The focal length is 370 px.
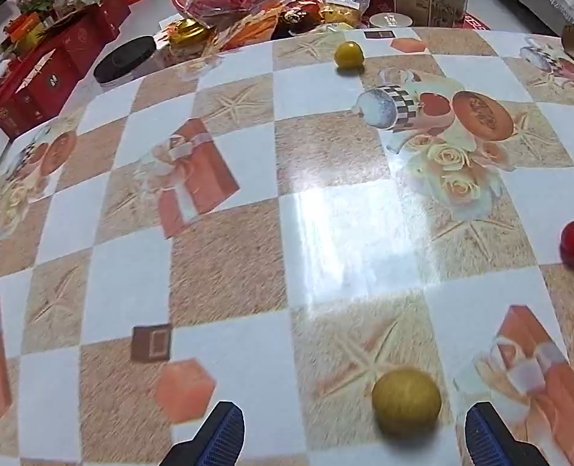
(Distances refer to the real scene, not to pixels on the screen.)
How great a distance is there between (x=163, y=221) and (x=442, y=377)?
0.176 meters

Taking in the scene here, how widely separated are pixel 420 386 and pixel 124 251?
0.183 meters

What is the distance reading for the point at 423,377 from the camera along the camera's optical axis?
123mm

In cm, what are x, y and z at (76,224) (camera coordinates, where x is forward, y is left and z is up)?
(23.8, 15.3, 1.4)

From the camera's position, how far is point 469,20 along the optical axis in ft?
2.031

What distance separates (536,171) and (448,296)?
0.107 m

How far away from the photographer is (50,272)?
0.221 m

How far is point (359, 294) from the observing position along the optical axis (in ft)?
0.548

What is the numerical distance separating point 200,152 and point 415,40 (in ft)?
0.667

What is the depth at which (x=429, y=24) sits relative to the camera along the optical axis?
1.796 ft

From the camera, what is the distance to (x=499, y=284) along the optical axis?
6.09 inches

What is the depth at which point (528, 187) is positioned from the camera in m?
0.181

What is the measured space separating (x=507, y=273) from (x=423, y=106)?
0.130 m

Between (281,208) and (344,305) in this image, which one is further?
(281,208)

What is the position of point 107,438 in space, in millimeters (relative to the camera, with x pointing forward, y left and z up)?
(154, 99, -98)

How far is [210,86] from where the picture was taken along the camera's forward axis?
0.287 metres

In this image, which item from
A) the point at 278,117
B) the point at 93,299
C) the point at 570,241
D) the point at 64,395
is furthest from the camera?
the point at 278,117

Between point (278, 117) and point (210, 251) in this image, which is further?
point (278, 117)

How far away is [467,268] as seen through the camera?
6.40 inches

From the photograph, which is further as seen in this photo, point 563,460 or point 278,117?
point 278,117

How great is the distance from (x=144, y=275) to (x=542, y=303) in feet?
0.693

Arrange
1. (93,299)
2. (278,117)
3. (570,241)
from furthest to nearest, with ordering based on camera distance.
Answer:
(278,117)
(93,299)
(570,241)

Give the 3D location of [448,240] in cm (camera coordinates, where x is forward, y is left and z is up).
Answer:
(17.3, -8.0, -0.2)
